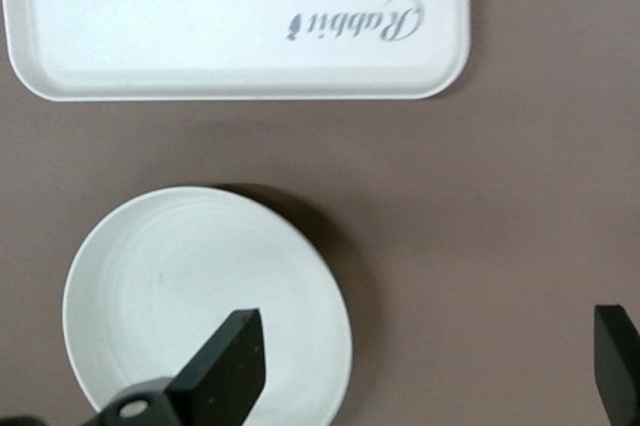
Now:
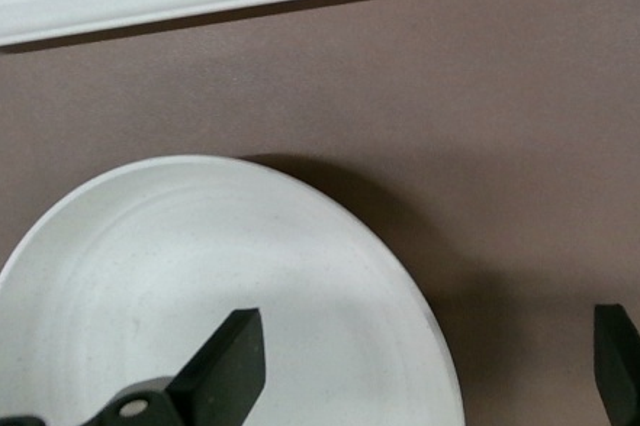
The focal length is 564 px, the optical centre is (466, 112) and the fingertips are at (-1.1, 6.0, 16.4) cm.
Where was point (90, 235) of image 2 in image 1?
[135, 224]
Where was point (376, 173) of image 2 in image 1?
[317, 203]
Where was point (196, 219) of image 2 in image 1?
[202, 219]
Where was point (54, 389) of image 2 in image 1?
[107, 312]
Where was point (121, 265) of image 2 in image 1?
[152, 241]
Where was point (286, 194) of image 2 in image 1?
[262, 214]
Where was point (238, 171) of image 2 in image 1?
[232, 198]
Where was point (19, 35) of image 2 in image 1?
[93, 97]
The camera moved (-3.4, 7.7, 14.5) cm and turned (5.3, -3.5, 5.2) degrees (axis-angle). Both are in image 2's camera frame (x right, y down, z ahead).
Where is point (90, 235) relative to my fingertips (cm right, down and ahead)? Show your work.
Match in image 1: (135, 224)
Lens distortion: small
Without the rotation = (135, 224) rotated by (-5.3, 3.5, -5.2) degrees = (186, 303)
Disparity in x = 186 - 90 = 96 px
Pixels from centre = 186 - 466 = -280 px
Depth = (focal length × move right - pixels from centre × move ahead) / disparity = (564 × (-3.4) - (-280) × 14.5) / 96 = (-1917.6 - (-4060)) / 96 = 2142.4 / 96 = 22.3 cm
Right of the camera ≈ -15.1 cm
Down from the camera ≈ 4.9 cm
From the fingertips = (right, down, depth) - fingertips = (-15.1, 4.9, 22.3) - (-1.1, 6.0, 16.4) = (-14.0, -1.1, 5.9) cm
Is that point where the fingertips would close? no
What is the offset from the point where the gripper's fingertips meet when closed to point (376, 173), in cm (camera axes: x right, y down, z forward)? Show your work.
Match in image 1: (317, 203)
Lens distortion: small
Without the rotation = (317, 203) rotated by (-5.3, 3.5, -5.2) degrees = (362, 268)
Disparity in y = 268 - 173 = 95 px
Pixels from centre = 268 - 112 = 156 px
Depth = (focal length × move down - pixels from centre × move ahead) / disparity = (564 × 7.7 - 156 × 14.5) / 95 = (4342.8 - 2262) / 95 = 2080.8 / 95 = 21.9 cm
Right of the camera = (x - centre x) × depth / focal length = (376 - 466) × 21.9 / 564 = -3.5 cm
Down from the camera = (y - centre y) × depth / focal length = (173 - 112) × 21.9 / 564 = 2.4 cm
From the fingertips = (right, down, depth) - fingertips = (-3.5, 2.4, 21.9) - (-1.1, 6.0, 16.4) = (-2.4, -3.6, 5.5) cm
Is that point where the fingertips would close? no
